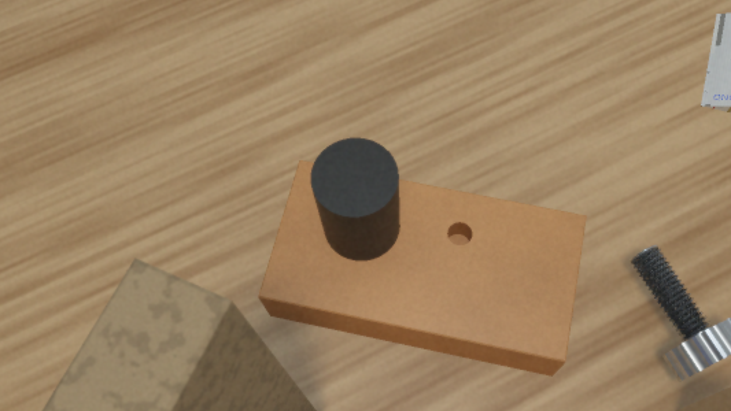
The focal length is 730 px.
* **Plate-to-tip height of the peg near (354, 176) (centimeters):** 3.9
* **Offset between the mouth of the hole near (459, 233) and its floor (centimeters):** 1.1
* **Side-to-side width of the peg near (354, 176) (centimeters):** 2.8
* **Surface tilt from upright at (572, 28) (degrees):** 90
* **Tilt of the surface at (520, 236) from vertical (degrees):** 90
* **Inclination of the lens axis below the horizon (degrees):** 65
